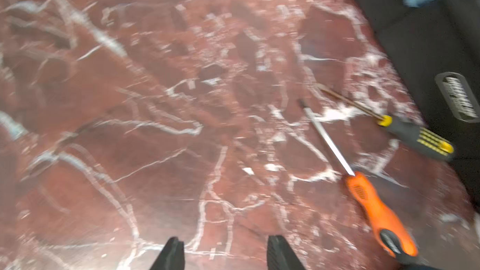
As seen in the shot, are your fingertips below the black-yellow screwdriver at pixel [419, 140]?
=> Yes.
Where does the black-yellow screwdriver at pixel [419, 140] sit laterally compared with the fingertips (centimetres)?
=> Just about 23.3 centimetres right.
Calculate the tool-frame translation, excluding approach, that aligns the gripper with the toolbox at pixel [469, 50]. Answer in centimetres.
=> To line the gripper up with the toolbox at pixel [469, 50] in its own frame, it should move 24.5 centimetres right and 3.5 centimetres up.
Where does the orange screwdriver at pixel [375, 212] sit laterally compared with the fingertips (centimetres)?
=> Just about 16.0 centimetres right.
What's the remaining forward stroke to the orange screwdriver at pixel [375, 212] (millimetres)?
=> Roughly 115 millimetres.
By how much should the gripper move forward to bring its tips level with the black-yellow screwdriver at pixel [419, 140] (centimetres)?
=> The black-yellow screwdriver at pixel [419, 140] is 17.3 centimetres ahead.
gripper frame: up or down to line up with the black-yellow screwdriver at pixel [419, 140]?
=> For pointing at the black-yellow screwdriver at pixel [419, 140], the required vertical shift in the end effector's frame is down.
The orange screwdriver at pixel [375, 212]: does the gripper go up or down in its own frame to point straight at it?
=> For pointing at the orange screwdriver at pixel [375, 212], the required vertical shift in the end effector's frame is down.
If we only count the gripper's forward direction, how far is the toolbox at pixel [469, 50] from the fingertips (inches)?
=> The toolbox at pixel [469, 50] is 6.8 inches ahead.
